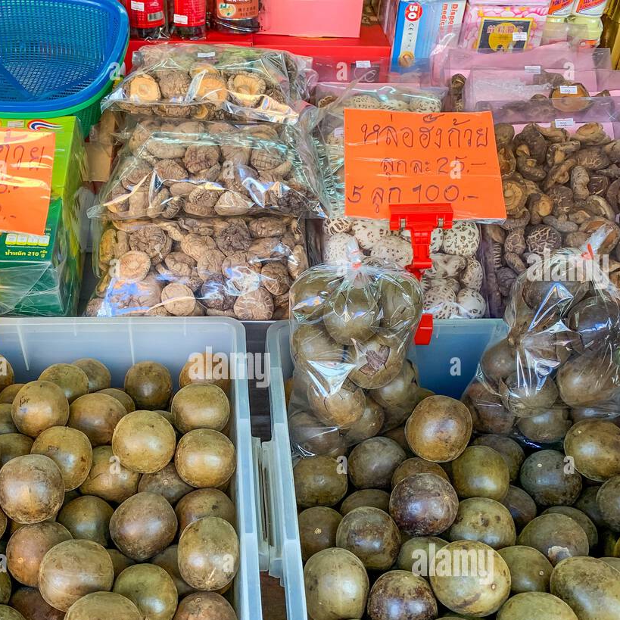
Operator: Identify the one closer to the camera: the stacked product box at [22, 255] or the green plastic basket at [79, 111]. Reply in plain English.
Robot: It looks like the stacked product box is nearer.
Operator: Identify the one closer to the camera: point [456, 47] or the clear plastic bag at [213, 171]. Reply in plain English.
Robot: It looks like the clear plastic bag at [213, 171] is nearer.
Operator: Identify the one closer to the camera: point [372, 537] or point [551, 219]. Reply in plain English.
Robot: It looks like point [372, 537] is nearer.
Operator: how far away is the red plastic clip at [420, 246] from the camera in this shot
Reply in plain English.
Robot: About 79 cm from the camera.
